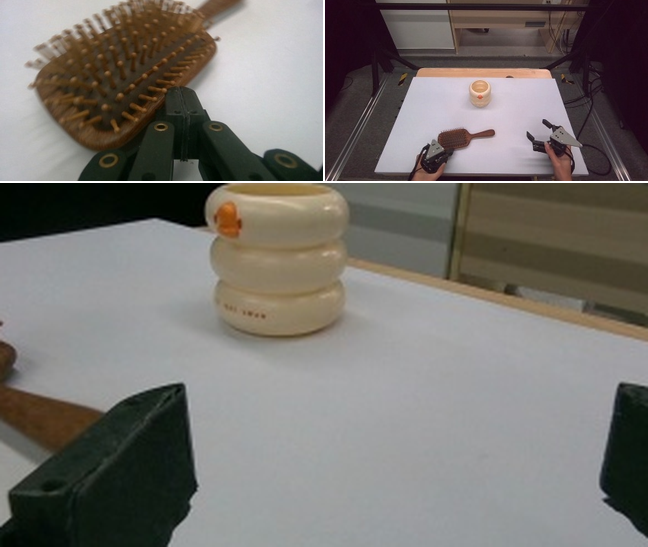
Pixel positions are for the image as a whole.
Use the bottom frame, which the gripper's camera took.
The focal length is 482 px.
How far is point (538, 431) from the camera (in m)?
0.26
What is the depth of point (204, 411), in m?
0.27
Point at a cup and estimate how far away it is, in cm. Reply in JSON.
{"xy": [277, 256], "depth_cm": 32.4}
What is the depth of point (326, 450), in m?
0.24
